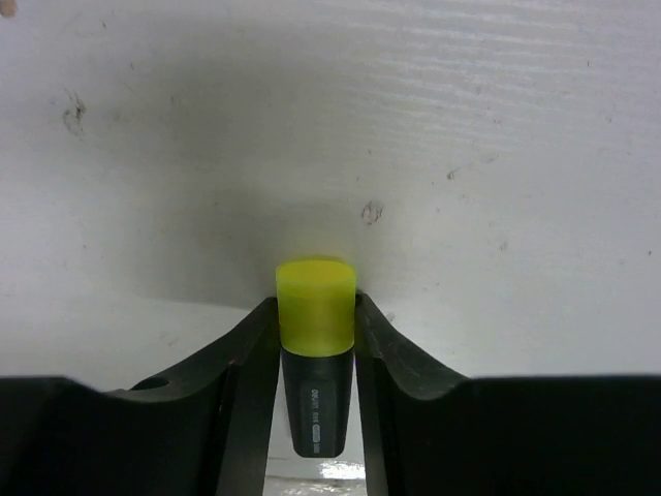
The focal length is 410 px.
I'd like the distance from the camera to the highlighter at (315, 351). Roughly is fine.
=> That's 0.14 m.
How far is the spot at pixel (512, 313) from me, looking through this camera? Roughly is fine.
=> Around 0.15 m.
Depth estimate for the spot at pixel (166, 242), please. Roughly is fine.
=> Maybe 0.13 m.
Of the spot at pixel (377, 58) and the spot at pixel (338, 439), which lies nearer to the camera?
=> The spot at pixel (377, 58) is closer to the camera.
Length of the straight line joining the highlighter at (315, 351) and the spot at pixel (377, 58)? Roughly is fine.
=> About 0.09 m.
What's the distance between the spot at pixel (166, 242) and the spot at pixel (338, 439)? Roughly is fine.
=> Around 0.10 m, point to point.
